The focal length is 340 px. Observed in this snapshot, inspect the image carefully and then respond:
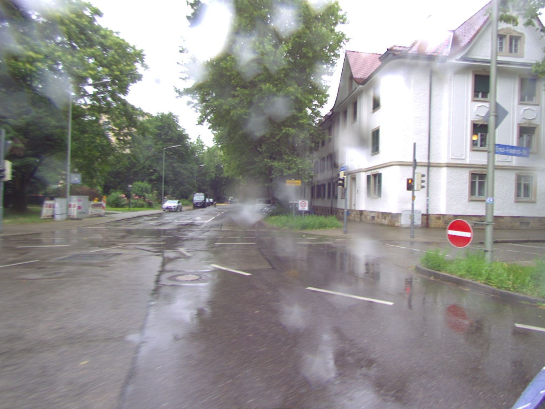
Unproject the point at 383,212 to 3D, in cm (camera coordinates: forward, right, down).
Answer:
(2174, 721, 51)

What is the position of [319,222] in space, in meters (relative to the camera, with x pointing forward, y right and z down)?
(20.42, 2.87, 1.05)

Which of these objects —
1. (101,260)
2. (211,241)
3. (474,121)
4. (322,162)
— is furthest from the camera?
(322,162)

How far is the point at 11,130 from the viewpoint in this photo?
1866cm

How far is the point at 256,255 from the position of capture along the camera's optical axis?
952 cm

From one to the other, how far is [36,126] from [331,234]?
18.3 m

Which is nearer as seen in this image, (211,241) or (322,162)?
(211,241)

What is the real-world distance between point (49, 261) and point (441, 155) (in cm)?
2032

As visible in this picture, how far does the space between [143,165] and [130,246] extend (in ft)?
183

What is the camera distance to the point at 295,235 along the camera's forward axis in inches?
802

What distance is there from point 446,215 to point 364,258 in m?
13.6

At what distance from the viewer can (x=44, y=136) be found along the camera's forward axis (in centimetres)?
2187

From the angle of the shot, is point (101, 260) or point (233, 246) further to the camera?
point (233, 246)

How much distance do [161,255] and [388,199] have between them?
15920 millimetres

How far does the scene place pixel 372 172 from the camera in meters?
23.9

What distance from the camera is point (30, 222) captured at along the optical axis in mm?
19258

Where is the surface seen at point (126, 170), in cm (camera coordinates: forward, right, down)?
(6006, -2558, -575)

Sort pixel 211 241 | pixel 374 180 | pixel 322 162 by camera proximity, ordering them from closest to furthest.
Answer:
pixel 211 241
pixel 374 180
pixel 322 162

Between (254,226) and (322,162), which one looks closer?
(254,226)

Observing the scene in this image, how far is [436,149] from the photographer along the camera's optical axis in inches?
802

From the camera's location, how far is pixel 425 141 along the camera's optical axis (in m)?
20.3

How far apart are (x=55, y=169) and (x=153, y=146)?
113 ft

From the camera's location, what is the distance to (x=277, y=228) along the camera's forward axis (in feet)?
65.4
